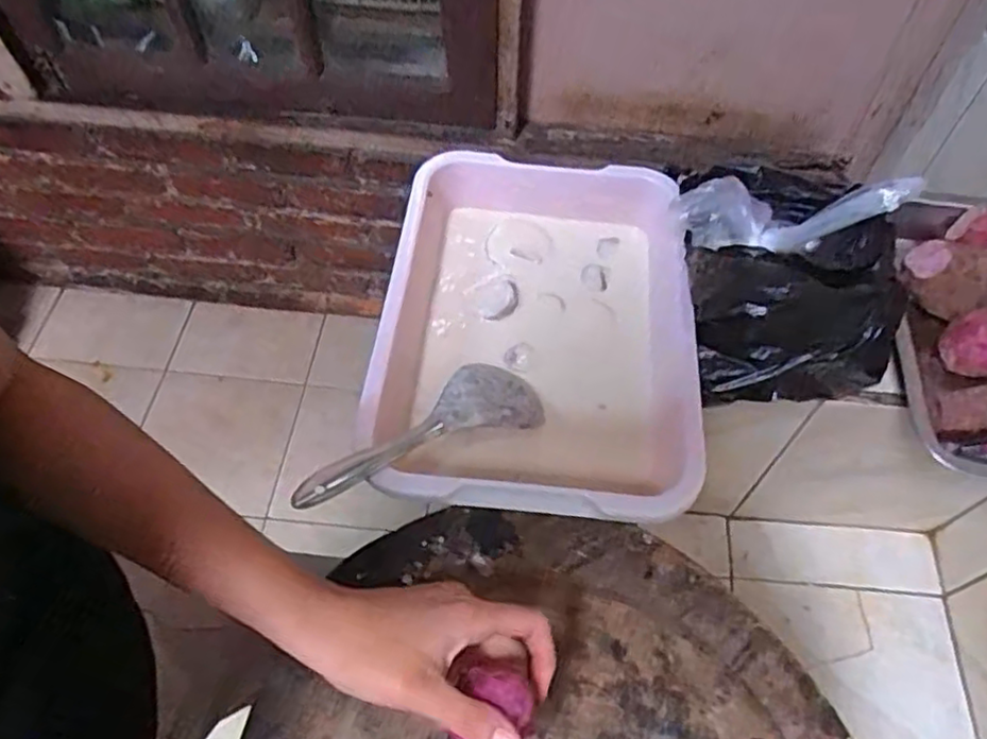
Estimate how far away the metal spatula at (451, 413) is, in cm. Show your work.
Opposite edges: (291, 497), (544, 408)
True size: about 18.8 cm
Apparent size = sqrt((544 - 291)^2 + (497 - 408)^2) = 268 px
Focal length: about 700 px
Distance from the camera = focal length * true size / apparent size = 700 * 18.8 / 268 = 49.1 cm
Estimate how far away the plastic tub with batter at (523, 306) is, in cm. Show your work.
Opposite edges: (530, 163), (530, 513)
True size: about 28.8 cm
Apparent size = 513 - 163 = 350 px
Distance from the camera = focal length * true size / apparent size = 700 * 28.8 / 350 = 57.6 cm
